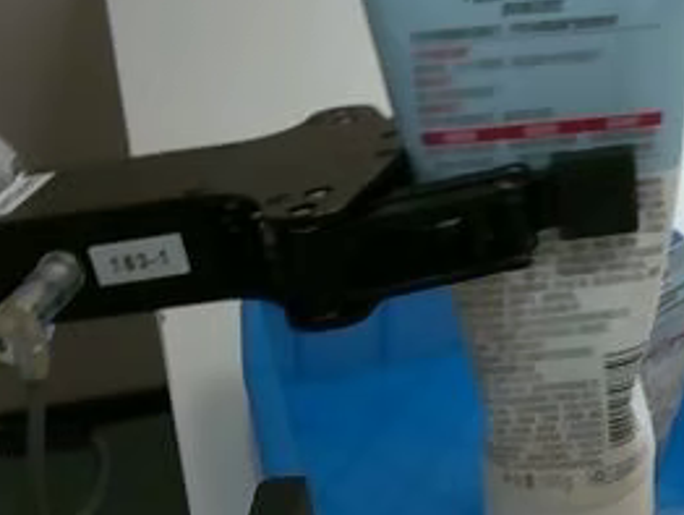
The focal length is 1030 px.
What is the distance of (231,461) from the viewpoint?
0.549 m

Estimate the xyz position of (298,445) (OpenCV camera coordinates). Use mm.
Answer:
(-23, 101, 554)

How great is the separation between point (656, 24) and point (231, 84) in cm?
63.4

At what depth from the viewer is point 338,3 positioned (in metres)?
0.864

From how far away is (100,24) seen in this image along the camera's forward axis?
1022 millimetres

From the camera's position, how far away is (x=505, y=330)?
249 mm

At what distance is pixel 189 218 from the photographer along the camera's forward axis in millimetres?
240

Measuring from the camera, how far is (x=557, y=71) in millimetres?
209

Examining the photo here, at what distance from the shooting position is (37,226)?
24.7 centimetres

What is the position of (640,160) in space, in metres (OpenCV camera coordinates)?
(0.064, -0.021, 0.218)

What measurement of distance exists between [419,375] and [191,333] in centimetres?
13.5

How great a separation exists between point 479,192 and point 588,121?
2.7 centimetres

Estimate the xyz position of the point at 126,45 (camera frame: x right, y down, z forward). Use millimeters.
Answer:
(-163, -161, 856)

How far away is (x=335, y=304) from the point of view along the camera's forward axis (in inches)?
9.08

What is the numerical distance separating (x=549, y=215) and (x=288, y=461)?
0.266 metres

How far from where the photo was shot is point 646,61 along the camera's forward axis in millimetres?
206
